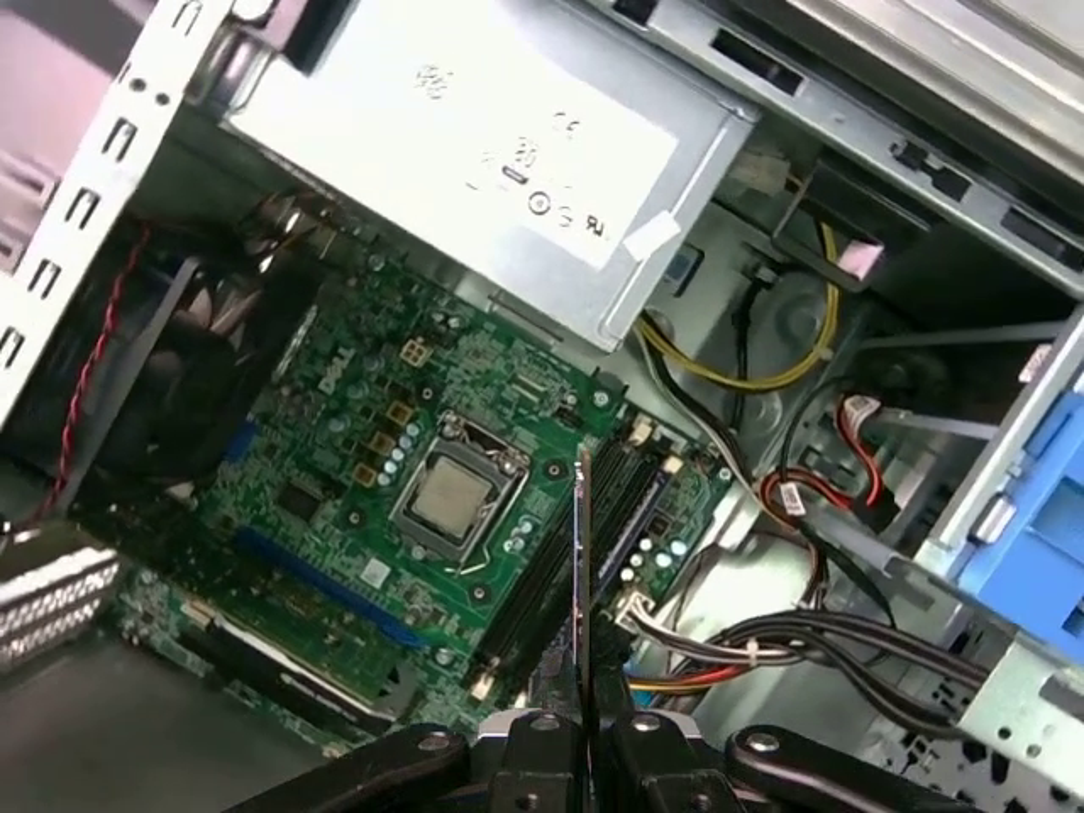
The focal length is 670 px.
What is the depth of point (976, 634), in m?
0.30
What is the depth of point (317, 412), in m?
0.34
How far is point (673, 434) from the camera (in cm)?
33.8
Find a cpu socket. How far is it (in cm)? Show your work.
Location: (458, 495)
Opposite edges: (428, 548), (483, 449)
Apparent span = √((483 − 428)² + (548 − 449)²) = 113 px
Actual span ≈ 5.8 cm
Distance = focal length × actual span / apparent span = 670 × 5.8 / 113 = 34.4 cm
